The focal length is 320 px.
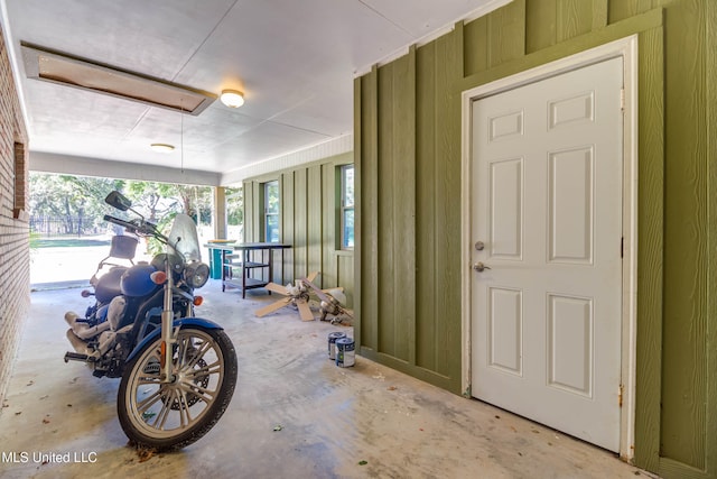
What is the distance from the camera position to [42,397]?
7.65ft

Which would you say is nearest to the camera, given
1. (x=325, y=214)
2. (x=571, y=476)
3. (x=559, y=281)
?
(x=571, y=476)

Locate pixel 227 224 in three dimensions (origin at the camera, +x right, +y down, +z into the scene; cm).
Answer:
(-353, -39, 868)

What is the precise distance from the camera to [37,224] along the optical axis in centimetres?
805

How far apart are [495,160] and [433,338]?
1418 mm

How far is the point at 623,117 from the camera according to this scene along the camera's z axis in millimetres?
1661

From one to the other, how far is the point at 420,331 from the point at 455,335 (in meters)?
0.34

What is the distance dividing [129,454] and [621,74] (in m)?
3.28

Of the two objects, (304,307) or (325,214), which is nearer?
(304,307)

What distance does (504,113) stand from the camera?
215 centimetres

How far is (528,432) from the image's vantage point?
1923mm

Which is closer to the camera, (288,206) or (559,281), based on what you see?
(559,281)

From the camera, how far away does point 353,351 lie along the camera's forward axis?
292 cm

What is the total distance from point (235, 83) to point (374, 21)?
1.65m

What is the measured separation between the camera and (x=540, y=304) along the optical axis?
6.53ft

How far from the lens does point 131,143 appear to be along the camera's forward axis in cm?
549

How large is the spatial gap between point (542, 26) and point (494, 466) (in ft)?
8.24

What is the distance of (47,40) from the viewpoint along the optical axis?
99.5 inches

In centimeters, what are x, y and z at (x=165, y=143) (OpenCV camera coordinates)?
(-329, -164, 547)

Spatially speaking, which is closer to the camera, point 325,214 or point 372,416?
point 372,416

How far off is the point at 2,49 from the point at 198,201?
10.1m

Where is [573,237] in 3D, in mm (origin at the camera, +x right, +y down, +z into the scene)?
(1242, -13, 1859)

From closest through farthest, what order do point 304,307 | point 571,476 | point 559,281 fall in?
point 571,476
point 559,281
point 304,307
